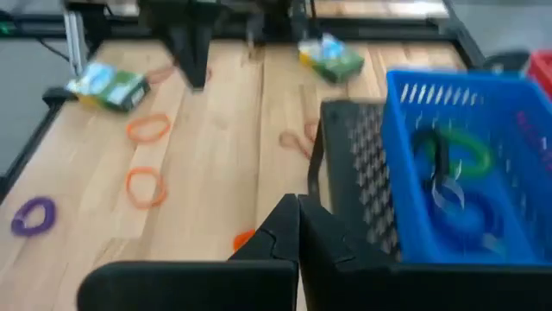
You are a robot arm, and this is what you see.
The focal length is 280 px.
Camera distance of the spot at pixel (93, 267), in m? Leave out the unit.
0.316
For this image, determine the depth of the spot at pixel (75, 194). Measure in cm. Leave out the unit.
36.9
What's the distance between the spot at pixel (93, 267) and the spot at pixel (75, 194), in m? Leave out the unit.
0.109
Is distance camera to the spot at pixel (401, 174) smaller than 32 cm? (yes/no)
Yes
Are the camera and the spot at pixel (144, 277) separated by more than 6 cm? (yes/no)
No
